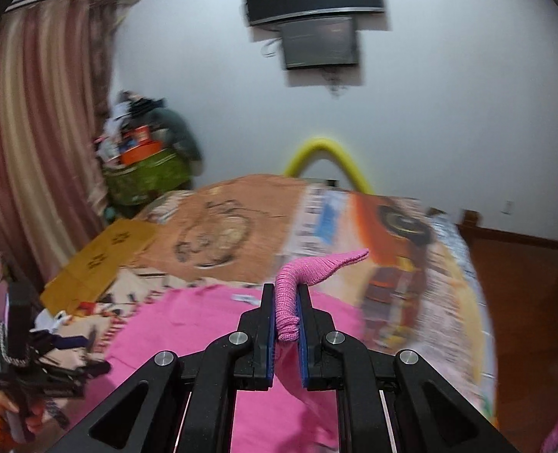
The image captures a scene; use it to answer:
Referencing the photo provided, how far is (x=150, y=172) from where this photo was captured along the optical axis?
1.35 meters

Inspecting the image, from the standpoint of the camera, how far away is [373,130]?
1.14 m

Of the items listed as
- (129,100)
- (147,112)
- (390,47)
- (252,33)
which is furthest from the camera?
(129,100)

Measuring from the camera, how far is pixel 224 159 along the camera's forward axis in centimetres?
157.4

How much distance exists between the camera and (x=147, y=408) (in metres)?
0.04

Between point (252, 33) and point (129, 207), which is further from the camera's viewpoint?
point (129, 207)

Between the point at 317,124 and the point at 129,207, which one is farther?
the point at 129,207

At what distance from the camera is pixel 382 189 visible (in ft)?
4.28

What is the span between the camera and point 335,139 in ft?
4.09

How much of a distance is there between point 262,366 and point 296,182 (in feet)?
2.24

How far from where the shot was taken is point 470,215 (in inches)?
23.60

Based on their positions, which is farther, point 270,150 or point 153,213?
point 270,150

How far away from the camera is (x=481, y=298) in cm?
34.7

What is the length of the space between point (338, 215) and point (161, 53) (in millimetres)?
1729

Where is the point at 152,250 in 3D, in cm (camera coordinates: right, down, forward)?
(-34.9, 6.4, 58.9)

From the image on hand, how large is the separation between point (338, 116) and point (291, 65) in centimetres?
37.3

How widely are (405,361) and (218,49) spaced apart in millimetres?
1626

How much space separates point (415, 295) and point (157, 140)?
163.3cm

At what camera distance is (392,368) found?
0.200ft

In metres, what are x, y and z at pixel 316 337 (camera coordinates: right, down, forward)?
(0.013, 0.039, 0.077)

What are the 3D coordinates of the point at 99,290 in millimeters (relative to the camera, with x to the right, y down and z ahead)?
(-527, 181, 530)

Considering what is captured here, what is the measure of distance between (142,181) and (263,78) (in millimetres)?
973

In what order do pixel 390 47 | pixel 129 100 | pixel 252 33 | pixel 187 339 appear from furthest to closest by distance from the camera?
pixel 129 100
pixel 252 33
pixel 390 47
pixel 187 339
